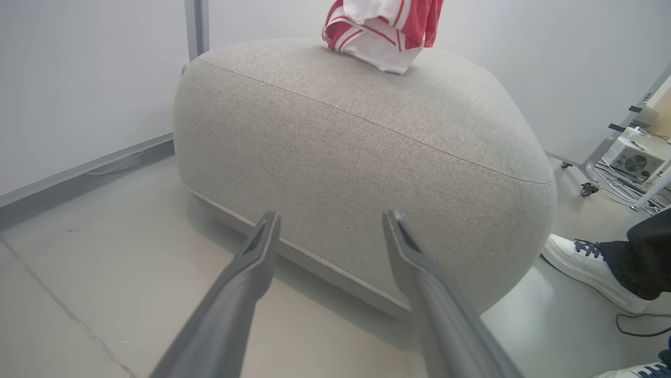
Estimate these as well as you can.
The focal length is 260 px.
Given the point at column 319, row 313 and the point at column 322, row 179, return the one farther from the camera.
the point at column 319, row 313
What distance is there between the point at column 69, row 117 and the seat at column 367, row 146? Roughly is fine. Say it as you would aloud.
fifty-six centimetres
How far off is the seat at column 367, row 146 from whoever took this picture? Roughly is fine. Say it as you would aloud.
twenty-nine centimetres
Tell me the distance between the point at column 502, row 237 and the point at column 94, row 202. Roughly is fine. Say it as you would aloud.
seventy-two centimetres
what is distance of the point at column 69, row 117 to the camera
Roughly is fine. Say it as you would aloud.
forty-five centimetres
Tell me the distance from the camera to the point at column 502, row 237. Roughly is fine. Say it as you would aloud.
twenty-six centimetres
